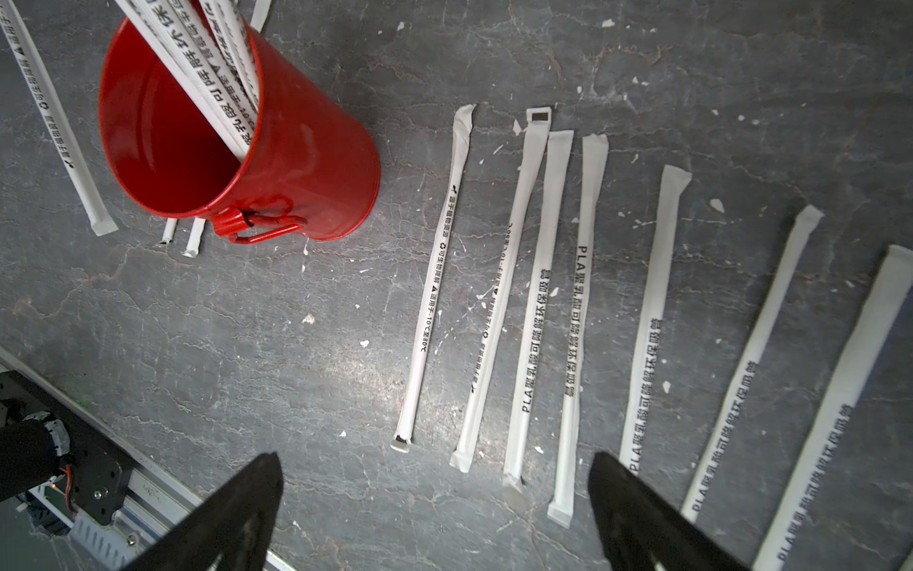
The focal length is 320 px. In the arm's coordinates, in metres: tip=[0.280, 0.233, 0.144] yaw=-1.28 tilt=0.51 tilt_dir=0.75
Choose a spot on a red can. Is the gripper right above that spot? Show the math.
Red can: pixel (302, 185)
Going straight down, the gripper lands at: (486, 363)
Error right in the image ≈ -0.088 m
Error up in the image ≈ 0.099 m
Image right, in the arm's axes = (cos(yaw), sin(yaw)) = (cos(-1.28), sin(-1.28)) = (0.287, -0.958)
Image up, in the arm's axes = (-sin(yaw), cos(yaw)) = (0.958, 0.287)
Move = error right × image right + error up × image up = -0.088 × (0.287, -0.958) + 0.099 × (0.958, 0.287) = (0.070, 0.113) m
Target = tip + move = (0.280, 0.233) + (0.070, 0.113) = (0.350, 0.346) m
Length of the move = √(0.070² + 0.113²) = 0.133 m
Lined up (within 0.02 m)? 0.133 ≥ 0.02, so no
